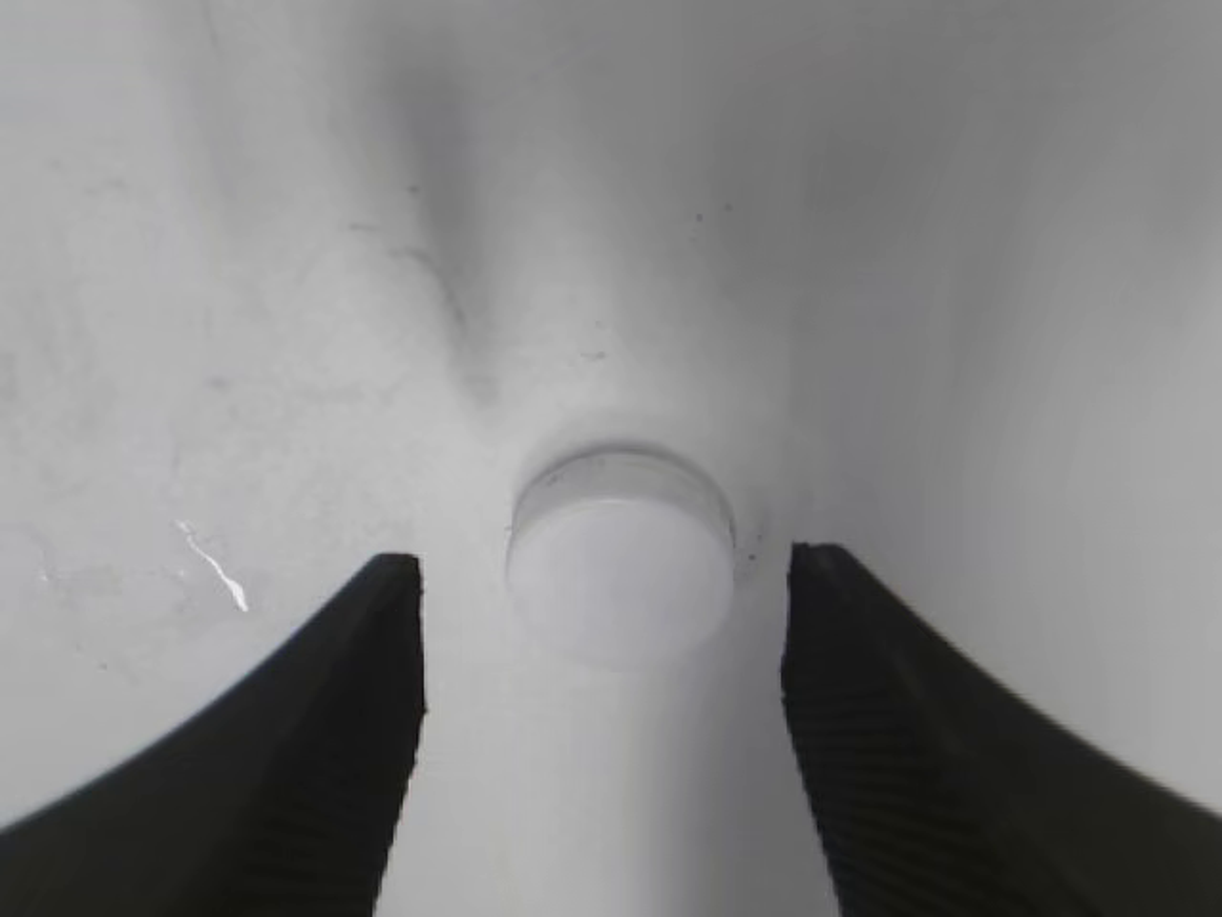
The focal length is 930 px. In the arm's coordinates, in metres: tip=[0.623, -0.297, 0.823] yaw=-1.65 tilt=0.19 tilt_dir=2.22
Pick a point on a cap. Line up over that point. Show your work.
Cap: at (621, 556)
Going straight down, the gripper lands at: (633, 470)
Offset right in the picture: about -0.002 m
Offset up in the picture: about -0.015 m
Picture right, in the arm's axes = (cos(yaw), sin(yaw)) = (cos(-1.65), sin(-1.65)) = (-0.079, -0.997)
Picture up, in the arm's axes = (-sin(yaw), cos(yaw)) = (0.997, -0.079)
Move = offset right * picture right + offset up * picture up = -0.002 * (-0.079, -0.997) + (-0.015) * (0.997, -0.079) = (-0.015, 0.003) m
Goal = tip + move = (0.623, -0.297) + (-0.015, 0.003) = (0.608, -0.294) m
Distance to move = sqrt((-0.015)^2 + 0.003^2) = 0.015 m
Lined up before the move (within 0.02 m)? 0.015 < 0.02, so yes
